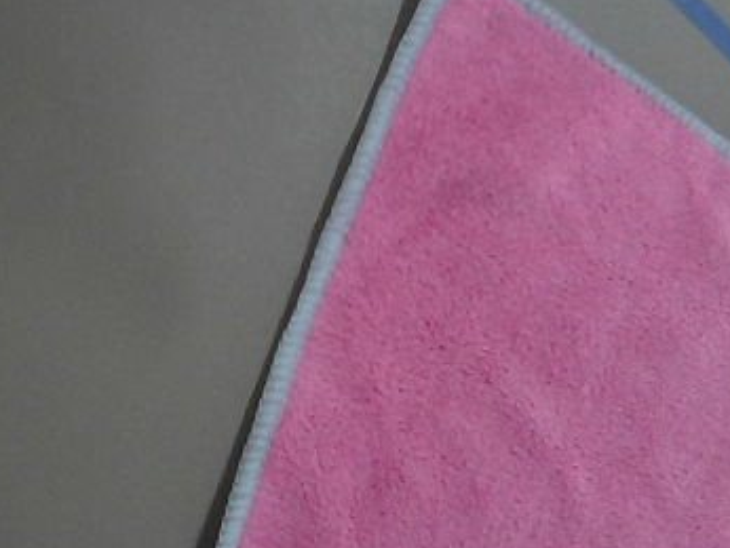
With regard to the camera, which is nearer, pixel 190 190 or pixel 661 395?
pixel 190 190

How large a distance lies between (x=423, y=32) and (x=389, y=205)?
50mm

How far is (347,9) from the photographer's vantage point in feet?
0.862

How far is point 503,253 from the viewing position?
0.289 meters

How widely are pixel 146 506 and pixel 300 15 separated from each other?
0.131 m

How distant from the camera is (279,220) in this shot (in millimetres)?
253

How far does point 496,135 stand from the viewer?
28.5cm

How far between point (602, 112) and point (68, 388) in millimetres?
182

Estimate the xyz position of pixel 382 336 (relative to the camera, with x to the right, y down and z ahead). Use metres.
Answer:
(0.005, 0.017, 0.267)

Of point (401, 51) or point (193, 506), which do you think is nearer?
point (193, 506)

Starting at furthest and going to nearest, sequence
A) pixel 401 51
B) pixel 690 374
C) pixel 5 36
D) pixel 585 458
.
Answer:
pixel 690 374 → pixel 585 458 → pixel 401 51 → pixel 5 36

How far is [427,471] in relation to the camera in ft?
0.899

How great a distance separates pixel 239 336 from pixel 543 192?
0.105 metres

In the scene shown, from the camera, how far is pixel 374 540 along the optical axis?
265mm

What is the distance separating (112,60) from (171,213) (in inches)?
1.56

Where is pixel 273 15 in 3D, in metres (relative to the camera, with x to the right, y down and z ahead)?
(-0.024, -0.067, 0.250)

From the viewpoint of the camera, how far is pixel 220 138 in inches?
9.58

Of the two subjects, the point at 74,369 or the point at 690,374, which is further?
the point at 690,374

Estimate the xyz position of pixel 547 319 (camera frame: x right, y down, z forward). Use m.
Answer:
(0.054, 0.013, 0.297)

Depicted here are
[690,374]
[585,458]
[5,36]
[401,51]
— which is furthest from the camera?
[690,374]

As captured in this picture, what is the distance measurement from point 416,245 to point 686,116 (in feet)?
0.385

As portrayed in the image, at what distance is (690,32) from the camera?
0.335 m

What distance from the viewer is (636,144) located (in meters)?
0.318
